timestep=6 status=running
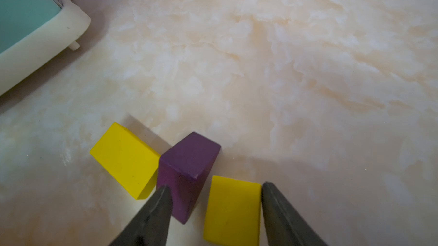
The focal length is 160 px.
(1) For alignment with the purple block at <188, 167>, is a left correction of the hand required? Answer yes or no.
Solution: yes
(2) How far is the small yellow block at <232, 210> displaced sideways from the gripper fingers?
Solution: 0.9 cm to the right
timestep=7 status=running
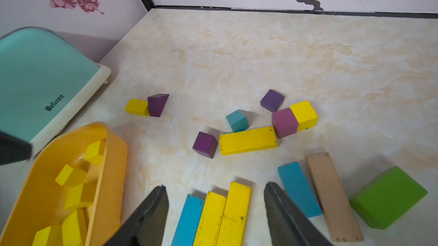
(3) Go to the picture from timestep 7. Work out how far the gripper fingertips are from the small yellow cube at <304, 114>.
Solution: 20.3 cm
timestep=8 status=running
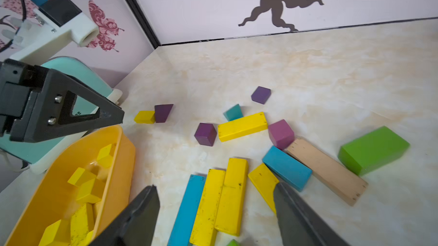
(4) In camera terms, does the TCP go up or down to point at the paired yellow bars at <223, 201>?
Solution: down
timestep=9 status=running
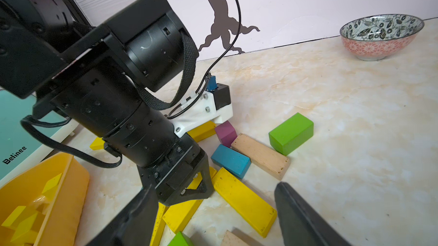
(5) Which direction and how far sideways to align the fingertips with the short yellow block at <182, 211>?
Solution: 4.7 cm to the left
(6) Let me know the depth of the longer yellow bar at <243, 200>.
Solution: 21.0 cm
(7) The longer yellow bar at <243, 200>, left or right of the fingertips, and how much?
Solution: 3.4 cm to the right
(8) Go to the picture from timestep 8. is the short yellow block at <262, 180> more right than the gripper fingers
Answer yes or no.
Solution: yes
